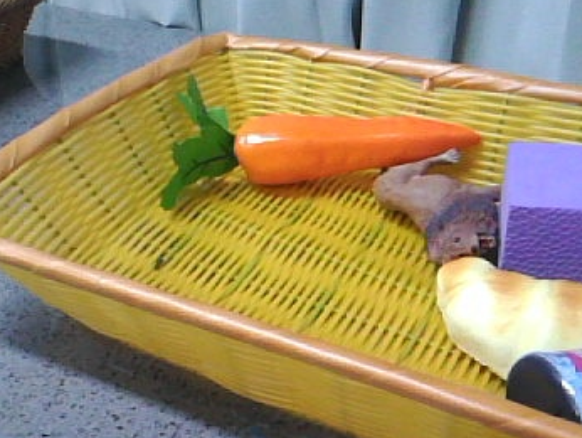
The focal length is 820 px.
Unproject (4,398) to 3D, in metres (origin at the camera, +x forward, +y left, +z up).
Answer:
(0.347, 0.123, -0.077)

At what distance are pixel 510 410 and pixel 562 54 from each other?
45.0 cm

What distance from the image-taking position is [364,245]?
1.468 feet

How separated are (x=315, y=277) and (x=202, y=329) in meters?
0.14

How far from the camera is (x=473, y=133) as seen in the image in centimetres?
48.3

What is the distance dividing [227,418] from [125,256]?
12.2 centimetres

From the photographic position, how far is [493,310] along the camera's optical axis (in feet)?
1.14

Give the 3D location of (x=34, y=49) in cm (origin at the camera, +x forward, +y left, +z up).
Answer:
(72.1, 22.2, 14.5)

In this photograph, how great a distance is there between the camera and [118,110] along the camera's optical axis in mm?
466

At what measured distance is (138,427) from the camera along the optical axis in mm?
333

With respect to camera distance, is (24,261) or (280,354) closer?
(280,354)

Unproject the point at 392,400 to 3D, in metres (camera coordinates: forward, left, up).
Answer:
(0.265, -0.033, -0.059)

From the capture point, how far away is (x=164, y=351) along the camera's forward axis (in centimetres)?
34.1

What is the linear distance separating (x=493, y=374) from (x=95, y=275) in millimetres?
175

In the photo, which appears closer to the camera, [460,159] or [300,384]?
[300,384]

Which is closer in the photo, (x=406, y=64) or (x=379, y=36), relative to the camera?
(x=406, y=64)

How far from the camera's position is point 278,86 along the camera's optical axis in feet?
1.78

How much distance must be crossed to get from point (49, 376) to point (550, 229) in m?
0.23

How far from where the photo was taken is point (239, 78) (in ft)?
1.81

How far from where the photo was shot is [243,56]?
55.2cm

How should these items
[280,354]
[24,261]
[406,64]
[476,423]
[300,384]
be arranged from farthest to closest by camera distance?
[406,64]
[24,261]
[300,384]
[280,354]
[476,423]

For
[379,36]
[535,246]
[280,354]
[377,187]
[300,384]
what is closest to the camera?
[280,354]

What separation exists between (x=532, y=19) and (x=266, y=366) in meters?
0.45
